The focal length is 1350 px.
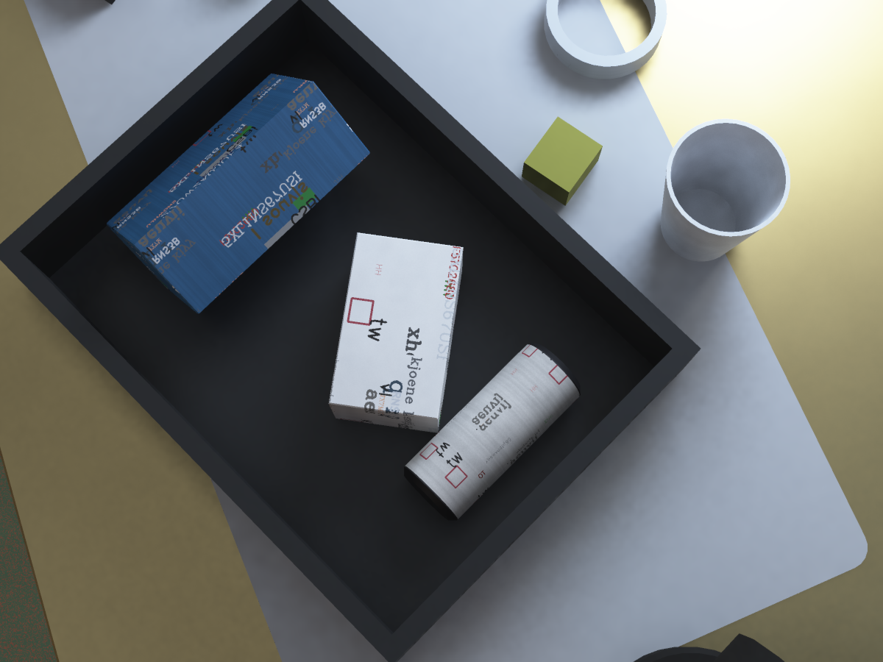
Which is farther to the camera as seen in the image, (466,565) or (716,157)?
(716,157)

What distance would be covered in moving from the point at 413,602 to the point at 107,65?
1.575 ft

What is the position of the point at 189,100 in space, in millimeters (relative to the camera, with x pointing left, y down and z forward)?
(182, -167, 978)

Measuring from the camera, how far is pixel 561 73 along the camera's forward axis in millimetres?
1060

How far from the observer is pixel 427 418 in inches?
36.87

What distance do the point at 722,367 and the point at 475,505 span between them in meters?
0.21

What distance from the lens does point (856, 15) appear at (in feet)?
3.52

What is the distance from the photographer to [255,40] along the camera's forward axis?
98.8cm

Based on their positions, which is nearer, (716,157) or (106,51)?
(716,157)

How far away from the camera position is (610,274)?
94.6 centimetres

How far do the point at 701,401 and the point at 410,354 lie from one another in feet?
0.74

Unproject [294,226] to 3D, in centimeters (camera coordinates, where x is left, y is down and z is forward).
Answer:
(11.2, -7.9, 103.0)

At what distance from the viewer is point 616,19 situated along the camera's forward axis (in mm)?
1071

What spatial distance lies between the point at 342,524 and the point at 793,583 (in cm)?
32.7

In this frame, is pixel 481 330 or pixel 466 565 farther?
pixel 481 330

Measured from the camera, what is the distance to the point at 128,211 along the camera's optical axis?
976 mm

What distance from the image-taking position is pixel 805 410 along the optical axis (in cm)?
100.1

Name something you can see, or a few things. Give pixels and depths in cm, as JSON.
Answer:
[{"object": "cup", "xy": [721, 187], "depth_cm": 102.3}]
